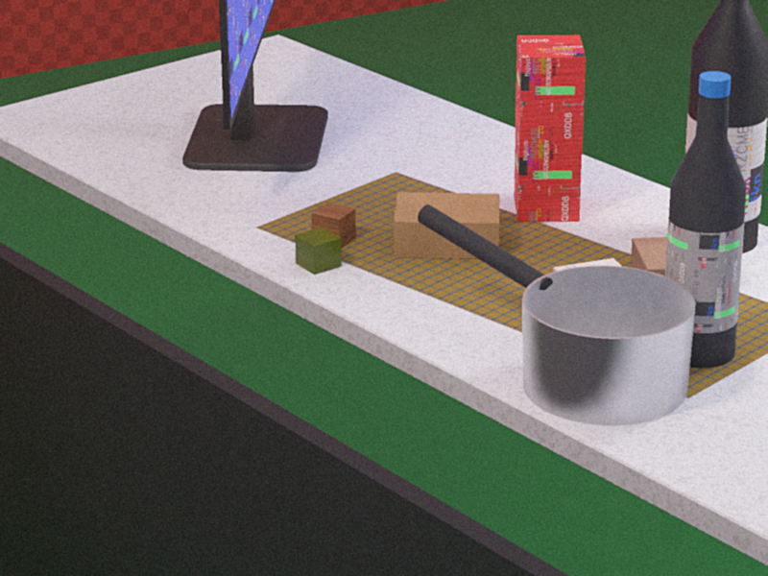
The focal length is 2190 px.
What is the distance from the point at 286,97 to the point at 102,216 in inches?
58.59

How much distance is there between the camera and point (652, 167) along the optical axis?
4622 millimetres

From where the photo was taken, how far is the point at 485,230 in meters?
2.468

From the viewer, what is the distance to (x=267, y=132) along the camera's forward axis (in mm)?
2829

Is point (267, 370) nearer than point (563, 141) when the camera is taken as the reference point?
No

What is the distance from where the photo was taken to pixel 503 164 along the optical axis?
274.8cm

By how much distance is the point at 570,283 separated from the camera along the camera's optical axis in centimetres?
223.5

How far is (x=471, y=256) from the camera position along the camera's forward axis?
8.144ft

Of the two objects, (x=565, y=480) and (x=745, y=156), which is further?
(x=565, y=480)

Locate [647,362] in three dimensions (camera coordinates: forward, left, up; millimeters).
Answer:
(2101, -253, -71)

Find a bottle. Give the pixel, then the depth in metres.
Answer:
(708, 227), 2.169 metres

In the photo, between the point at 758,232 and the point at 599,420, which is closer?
the point at 599,420

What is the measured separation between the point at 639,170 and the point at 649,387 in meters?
2.532

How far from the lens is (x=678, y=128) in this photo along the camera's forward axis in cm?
483.3

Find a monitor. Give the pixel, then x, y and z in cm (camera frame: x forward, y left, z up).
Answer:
[254, 124], at (284.5, 16.8, 21.3)

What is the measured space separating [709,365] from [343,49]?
319.8 cm

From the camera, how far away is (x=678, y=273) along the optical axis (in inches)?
86.79

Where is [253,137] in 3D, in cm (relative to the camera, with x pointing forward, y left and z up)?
(281.0, 16.7, 19.3)

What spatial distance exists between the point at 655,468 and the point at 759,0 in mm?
3808
